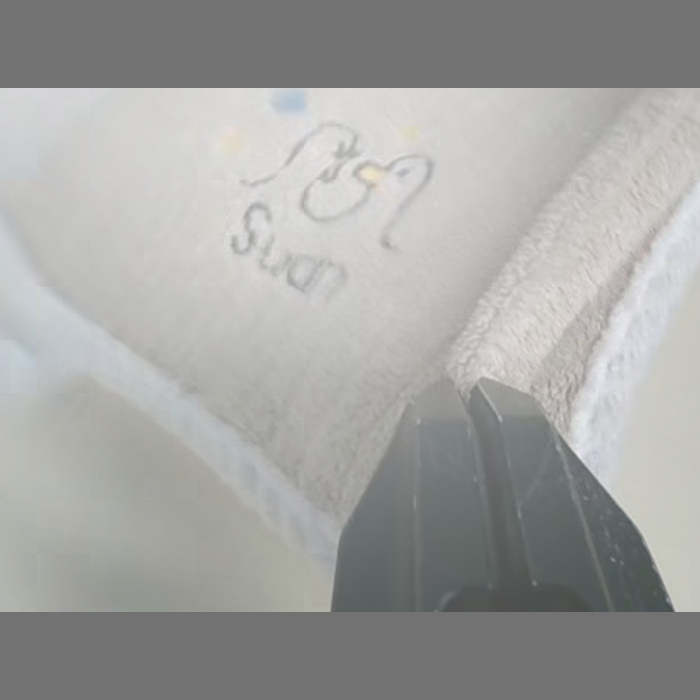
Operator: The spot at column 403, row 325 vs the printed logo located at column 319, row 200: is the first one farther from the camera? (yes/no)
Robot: no
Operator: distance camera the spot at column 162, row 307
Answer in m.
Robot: ~0.153 metres
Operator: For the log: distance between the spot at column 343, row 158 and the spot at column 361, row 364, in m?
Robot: ~0.055 metres
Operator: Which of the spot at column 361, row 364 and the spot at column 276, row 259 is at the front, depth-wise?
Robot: the spot at column 361, row 364
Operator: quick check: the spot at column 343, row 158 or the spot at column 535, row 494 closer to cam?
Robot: the spot at column 535, row 494
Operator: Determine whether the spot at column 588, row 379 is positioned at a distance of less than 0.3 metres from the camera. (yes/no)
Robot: yes
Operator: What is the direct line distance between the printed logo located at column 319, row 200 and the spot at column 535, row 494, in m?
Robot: ~0.101 metres
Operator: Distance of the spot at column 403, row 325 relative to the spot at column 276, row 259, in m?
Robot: ~0.037 metres
